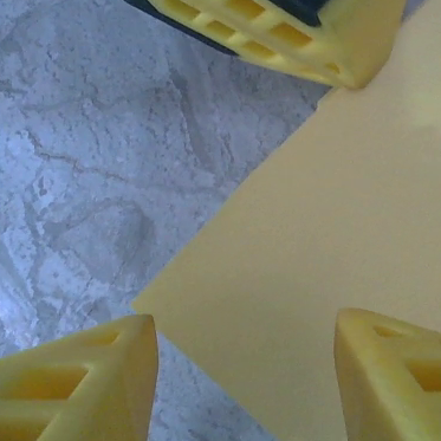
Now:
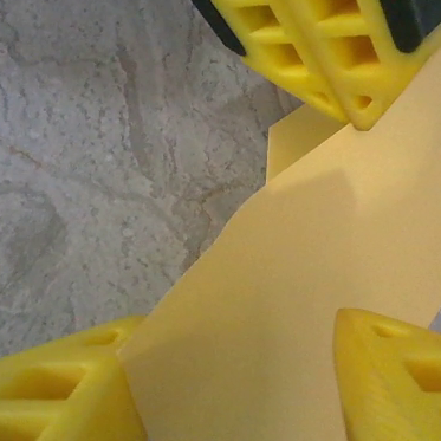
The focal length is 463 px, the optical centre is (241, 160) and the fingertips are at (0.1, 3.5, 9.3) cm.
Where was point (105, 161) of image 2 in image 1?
[174, 166]
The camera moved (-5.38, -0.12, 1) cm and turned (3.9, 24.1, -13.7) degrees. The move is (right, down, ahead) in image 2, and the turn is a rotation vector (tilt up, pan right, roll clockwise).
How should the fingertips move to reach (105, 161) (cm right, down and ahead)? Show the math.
Same point in image 1: (174, 166)
Lens distortion: small
With the camera's turn undone = (174, 166) rotated by (-3.9, -24.1, 13.7) degrees = (-54, 156)
Parallax in x = -54 - 105 = -159 px
Pixels from centre = -54 - 241 = -295 px
Depth = (focal length × move right - pixels from centre × move ahead) / parallax = (463 × (-5.38) - (-295) × 1) / (-159) = (-2490.94 - (-295)) / (-159) = -2195.94 / (-159) = 13.8 cm
Right of the camera = (x - centre x) × depth / focal length = (105 - 241) × 13.8 / 463 = -4.1 cm
Down from the camera = (y - centre y) × depth / focal length = (161 - 160) × 13.8 / 463 = 0.0 cm
From the fingertips = (right, down, depth) - fingertips = (-4.1, 0.0, 13.8) - (0.1, 3.5, 9.3) = (-4.2, -3.5, 4.5) cm
Between the fingers? no
